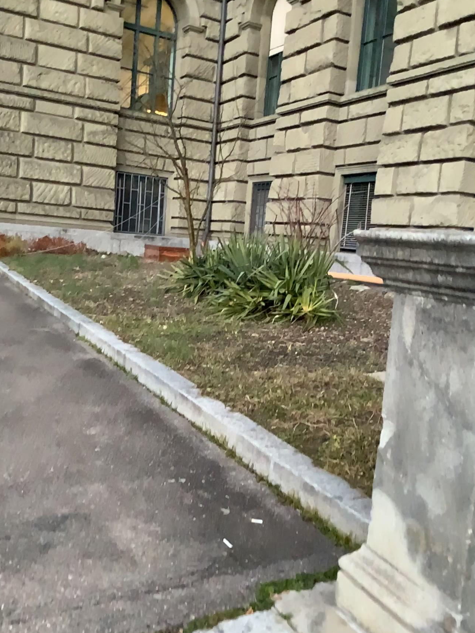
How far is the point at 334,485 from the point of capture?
226 centimetres

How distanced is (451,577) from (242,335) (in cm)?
347

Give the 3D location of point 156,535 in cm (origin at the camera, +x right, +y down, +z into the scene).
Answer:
(-27, 73, 201)

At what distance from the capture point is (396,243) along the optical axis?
1454 millimetres

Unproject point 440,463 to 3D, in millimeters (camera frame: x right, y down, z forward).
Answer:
(484, 350, 1410)

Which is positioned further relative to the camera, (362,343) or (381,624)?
(362,343)

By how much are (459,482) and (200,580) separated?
2.75 feet

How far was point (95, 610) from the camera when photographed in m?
1.59

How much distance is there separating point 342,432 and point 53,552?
1.34 metres

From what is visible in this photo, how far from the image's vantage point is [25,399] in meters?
3.34

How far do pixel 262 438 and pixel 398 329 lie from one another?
1.28 metres

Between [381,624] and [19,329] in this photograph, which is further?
[19,329]

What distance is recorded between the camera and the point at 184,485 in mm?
2413

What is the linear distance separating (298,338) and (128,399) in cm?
162

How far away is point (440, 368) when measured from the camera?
4.63 ft

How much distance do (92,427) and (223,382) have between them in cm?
84

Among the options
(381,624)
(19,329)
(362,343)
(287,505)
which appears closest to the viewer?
(381,624)

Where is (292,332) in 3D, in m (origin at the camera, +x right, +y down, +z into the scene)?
(0.46, 0.13, 4.86)

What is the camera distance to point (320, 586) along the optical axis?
1793 millimetres

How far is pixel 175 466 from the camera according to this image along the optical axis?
2.59 meters

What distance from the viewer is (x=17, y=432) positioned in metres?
2.84

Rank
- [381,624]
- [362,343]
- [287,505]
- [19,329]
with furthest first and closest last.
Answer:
[19,329] → [362,343] → [287,505] → [381,624]
